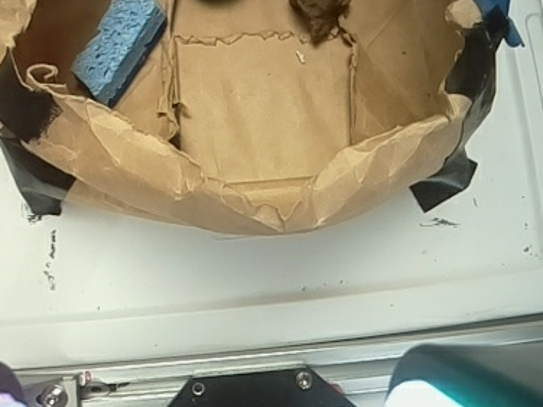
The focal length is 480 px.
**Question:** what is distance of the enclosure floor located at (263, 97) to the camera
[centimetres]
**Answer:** It's roughly 29.2 cm from the lens.

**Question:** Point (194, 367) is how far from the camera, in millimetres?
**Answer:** Maybe 267 mm.

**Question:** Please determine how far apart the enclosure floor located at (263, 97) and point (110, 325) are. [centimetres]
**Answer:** Close to 16.3 cm.

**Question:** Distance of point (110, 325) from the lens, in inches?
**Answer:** Close to 10.3 in.

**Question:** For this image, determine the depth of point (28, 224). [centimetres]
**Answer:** I'd say 26.3 cm.

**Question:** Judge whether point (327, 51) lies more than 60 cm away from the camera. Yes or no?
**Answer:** no

